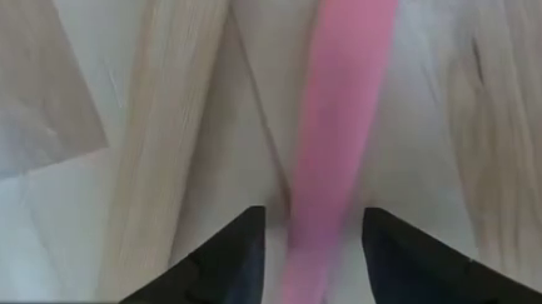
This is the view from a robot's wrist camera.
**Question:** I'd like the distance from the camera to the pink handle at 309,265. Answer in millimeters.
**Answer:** 112 millimeters.

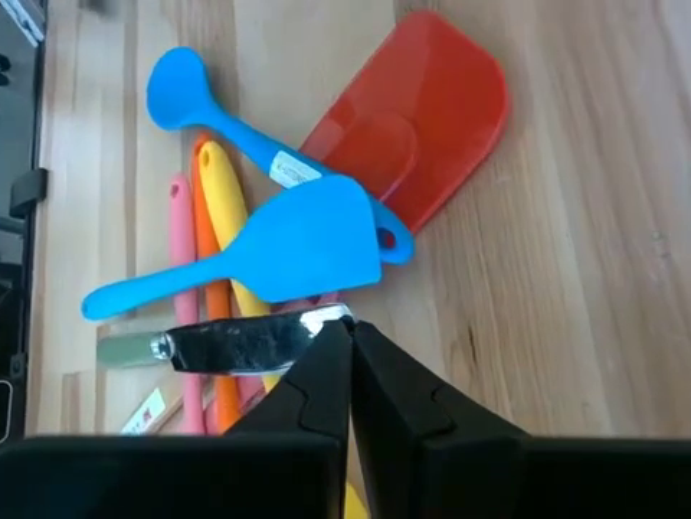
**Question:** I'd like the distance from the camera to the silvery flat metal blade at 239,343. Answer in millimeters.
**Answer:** 146 millimeters.

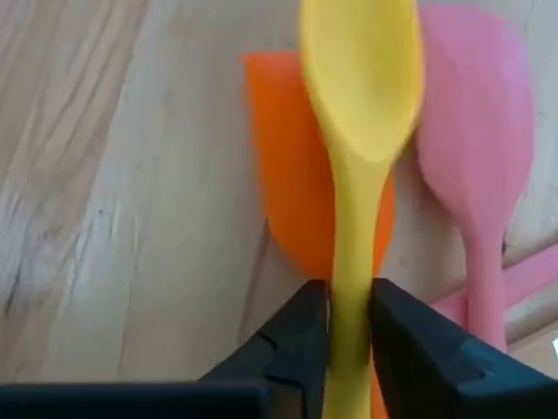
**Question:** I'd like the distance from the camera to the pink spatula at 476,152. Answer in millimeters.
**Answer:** 128 millimeters.

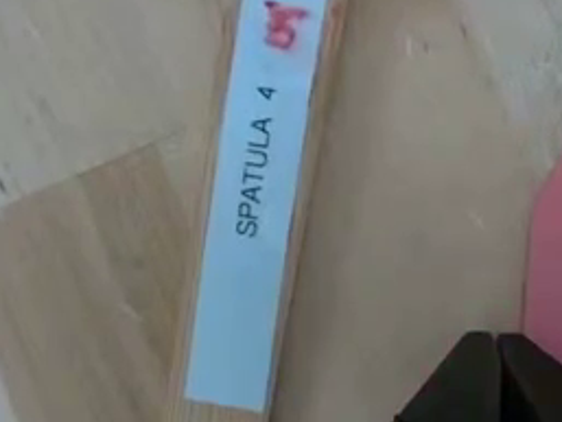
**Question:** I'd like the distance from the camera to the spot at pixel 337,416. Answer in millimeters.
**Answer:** 100 millimeters.

